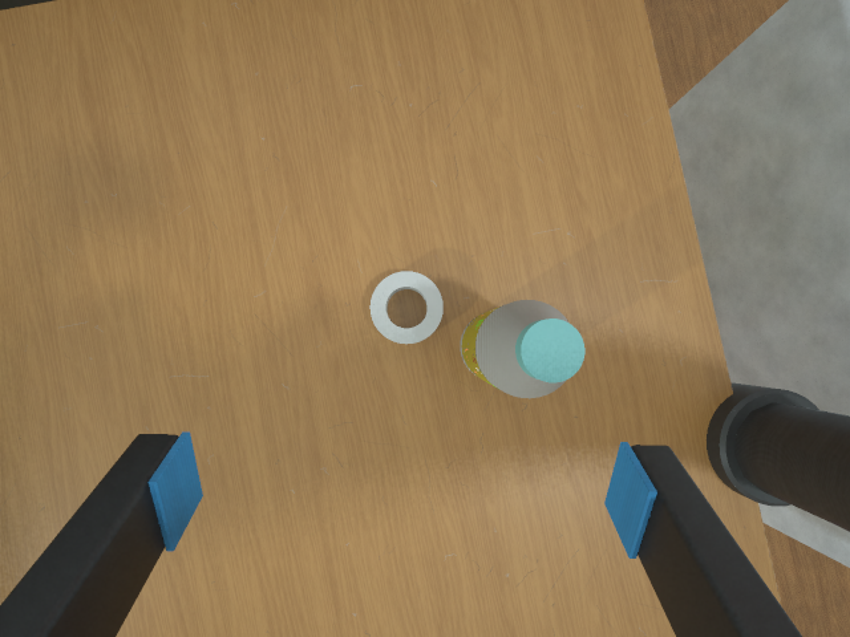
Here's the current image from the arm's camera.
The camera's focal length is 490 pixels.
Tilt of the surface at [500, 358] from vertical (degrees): 25 degrees
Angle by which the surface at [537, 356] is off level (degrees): 0 degrees
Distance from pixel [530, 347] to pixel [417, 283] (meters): 0.16 metres
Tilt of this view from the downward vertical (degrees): 3 degrees
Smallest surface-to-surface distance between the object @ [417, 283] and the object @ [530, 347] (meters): 0.02 metres
